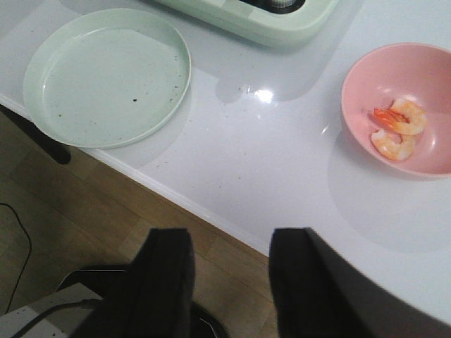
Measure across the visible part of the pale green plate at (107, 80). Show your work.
Real size ≈ 18.3 cm
Edges: (25, 78), (189, 78)
Size in pixels = 189 - 25 = 164 px
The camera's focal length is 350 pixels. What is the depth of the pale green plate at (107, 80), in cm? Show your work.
Distance from the camera = focal length · real size / size in pixels = 350 · 18.3 / 164 = 39.1 cm
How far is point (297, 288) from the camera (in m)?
0.082
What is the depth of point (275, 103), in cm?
38.0
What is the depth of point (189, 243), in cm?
10.1
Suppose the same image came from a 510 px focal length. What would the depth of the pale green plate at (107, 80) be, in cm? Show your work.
Distance from the camera = focal length · real size / size in pixels = 510 · 18.3 / 164 = 56.9 cm
